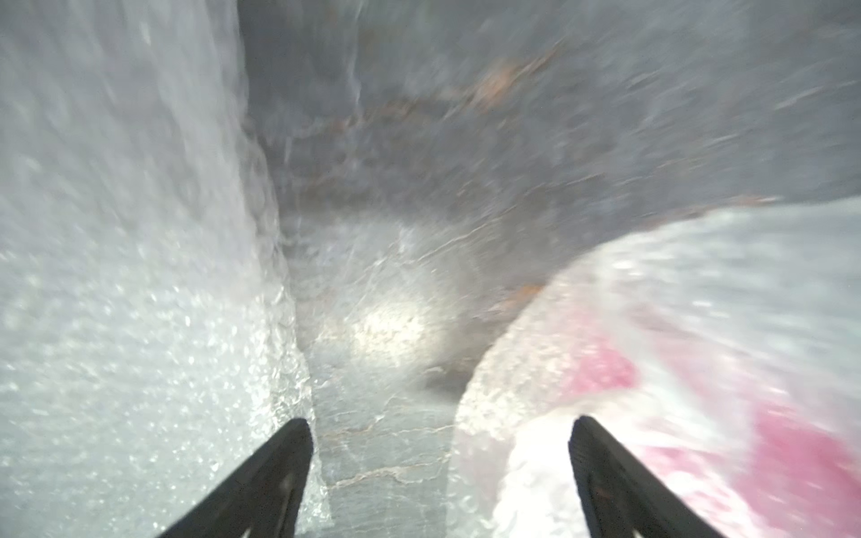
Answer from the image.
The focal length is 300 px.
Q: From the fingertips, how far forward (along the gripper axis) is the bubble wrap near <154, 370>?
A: Close to 4.1 centimeters.
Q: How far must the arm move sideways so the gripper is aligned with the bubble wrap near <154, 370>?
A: I'd say 12.9 centimeters to the left.
